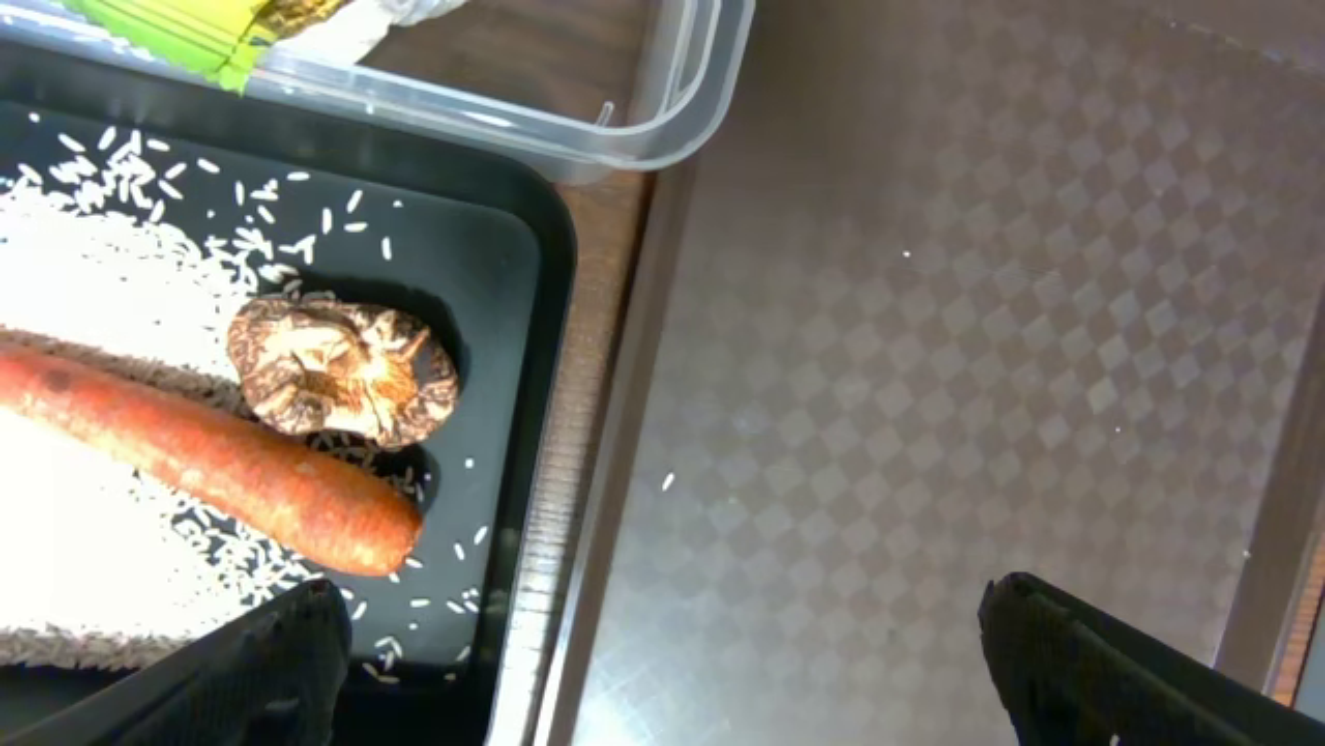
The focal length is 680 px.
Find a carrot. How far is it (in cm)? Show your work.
Pixel: (301, 496)
Endpoints: (185, 490), (224, 412)
Apparent span = sqrt((224 - 185)**2 + (490 - 412)**2) = 87 px
True span ~ 2.4 cm
Depth = focal length * true span / apparent span = 680 * 2.4 / 87 = 18.8 cm
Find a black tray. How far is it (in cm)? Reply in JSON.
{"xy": [477, 272], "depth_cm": 21.9}
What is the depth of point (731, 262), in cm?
23.2
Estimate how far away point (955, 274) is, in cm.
24.7
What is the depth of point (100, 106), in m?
0.193
